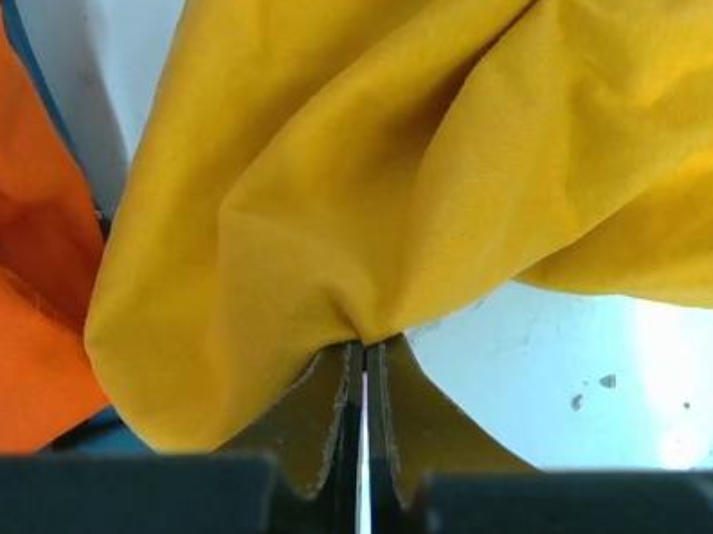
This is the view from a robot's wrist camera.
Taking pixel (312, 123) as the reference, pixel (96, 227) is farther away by 32 millimetres.
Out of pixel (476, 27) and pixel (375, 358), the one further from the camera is pixel (476, 27).
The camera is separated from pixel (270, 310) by 153 millimetres.
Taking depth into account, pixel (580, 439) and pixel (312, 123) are 141 millimetres apart.
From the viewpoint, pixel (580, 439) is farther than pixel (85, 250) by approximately 38 millimetres.
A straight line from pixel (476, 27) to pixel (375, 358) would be 94 millimetres long.
